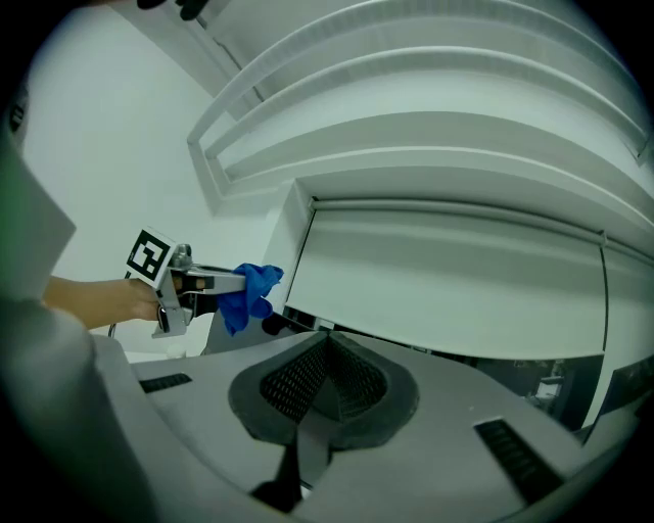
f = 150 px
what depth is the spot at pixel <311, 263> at It's roughly 803 millimetres from the lens.
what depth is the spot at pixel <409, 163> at It's roughly 510 millimetres from the lens.
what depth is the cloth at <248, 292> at It's roughly 221 millimetres from the lens.
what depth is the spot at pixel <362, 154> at It's roughly 628 millimetres from the lens.
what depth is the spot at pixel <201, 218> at It's roughly 1036 millimetres from the lens.
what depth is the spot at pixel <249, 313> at It's roughly 221 millimetres from the lens.
